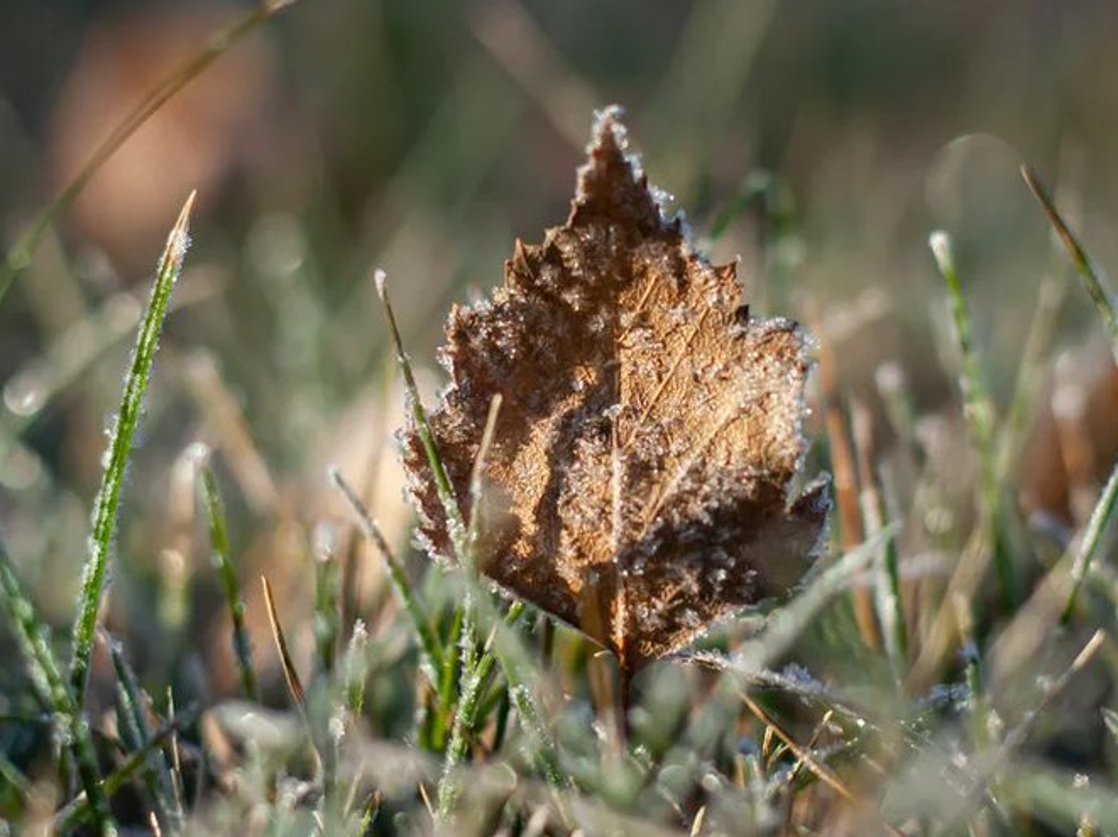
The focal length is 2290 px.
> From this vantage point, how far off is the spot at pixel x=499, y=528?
7.3 in
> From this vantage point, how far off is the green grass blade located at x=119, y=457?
7.4 in
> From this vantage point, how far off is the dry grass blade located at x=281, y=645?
7.5 in
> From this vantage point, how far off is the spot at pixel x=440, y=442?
7.3 in
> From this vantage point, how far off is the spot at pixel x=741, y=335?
7.1 in
